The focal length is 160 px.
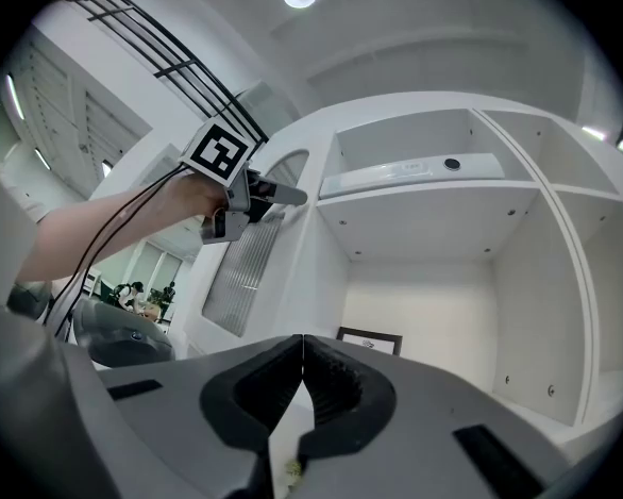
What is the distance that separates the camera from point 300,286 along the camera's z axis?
0.793 feet

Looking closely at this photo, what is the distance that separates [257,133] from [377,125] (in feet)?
7.651

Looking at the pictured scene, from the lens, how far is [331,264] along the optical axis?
13.42 inches

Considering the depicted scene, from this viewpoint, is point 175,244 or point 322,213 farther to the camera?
point 175,244

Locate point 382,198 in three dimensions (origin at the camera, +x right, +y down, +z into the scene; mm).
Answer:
(112, -81, 238)

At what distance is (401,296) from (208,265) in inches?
19.46

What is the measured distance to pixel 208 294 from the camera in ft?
1.067

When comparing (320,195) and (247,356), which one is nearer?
(247,356)

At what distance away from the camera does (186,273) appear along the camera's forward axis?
5.309m

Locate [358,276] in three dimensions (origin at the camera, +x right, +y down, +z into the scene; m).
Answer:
(0.130, 0.073, 0.429)

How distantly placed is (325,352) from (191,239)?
4.695 meters

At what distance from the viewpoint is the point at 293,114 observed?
2.614 meters

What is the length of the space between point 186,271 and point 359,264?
708.0cm

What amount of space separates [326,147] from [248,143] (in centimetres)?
27.4

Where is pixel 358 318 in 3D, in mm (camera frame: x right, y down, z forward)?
(118, 172, 372)

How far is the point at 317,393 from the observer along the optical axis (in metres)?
0.081

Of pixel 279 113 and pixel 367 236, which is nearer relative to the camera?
pixel 367 236

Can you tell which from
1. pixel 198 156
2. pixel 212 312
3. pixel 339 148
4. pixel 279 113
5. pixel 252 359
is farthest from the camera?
pixel 279 113

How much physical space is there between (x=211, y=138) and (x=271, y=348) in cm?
22.3

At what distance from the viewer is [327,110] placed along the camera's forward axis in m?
1.594

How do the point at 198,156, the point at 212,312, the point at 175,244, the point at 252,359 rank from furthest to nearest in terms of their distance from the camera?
the point at 175,244 → the point at 212,312 → the point at 198,156 → the point at 252,359

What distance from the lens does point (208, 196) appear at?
194 mm

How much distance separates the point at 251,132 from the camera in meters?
1.928
